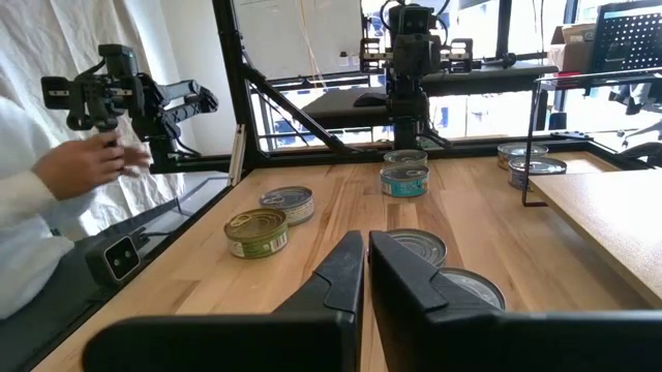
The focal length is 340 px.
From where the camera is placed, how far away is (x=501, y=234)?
1.424 ft

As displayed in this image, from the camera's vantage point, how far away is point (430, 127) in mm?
735

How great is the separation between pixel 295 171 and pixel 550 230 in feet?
1.660

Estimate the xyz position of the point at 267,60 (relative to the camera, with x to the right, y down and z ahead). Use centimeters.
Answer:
(-69.9, -123.8, 329.0)

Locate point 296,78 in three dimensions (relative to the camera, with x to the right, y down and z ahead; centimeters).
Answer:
(-41.8, -107.1, 331.1)

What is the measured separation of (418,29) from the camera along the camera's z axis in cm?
55.3

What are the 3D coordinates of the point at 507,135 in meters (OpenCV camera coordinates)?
(0.379, -0.115, 0.758)

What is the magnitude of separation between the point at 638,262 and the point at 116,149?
2.134 ft

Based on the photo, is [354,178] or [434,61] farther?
[354,178]

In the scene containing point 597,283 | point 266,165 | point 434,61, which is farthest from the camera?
point 266,165

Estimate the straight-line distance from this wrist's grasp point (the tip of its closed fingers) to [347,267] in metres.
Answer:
0.032

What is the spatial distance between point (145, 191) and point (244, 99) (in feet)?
5.906

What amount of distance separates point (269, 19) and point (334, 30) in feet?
2.038

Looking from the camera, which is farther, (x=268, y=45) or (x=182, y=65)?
(x=268, y=45)

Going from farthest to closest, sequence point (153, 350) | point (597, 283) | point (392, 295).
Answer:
point (597, 283)
point (392, 295)
point (153, 350)

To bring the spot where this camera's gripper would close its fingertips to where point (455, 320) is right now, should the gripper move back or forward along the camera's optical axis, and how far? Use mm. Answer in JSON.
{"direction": "back", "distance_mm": 54}

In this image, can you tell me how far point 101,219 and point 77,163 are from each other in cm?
173.8

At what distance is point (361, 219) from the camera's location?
512 mm

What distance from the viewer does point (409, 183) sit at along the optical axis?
55.9 centimetres

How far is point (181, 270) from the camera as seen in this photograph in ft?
1.415

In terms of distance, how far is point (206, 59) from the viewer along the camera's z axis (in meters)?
2.772

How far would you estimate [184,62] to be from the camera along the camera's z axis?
9.205 ft

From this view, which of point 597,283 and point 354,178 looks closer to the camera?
point 597,283

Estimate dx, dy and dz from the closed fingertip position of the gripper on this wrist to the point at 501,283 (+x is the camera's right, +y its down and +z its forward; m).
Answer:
(0.158, 0.082, 0.241)

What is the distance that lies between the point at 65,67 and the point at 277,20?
6.290 feet

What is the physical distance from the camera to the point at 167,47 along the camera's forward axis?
264.3cm

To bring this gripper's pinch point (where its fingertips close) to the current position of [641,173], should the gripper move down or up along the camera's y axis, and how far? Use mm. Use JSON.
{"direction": "up", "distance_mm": 38}
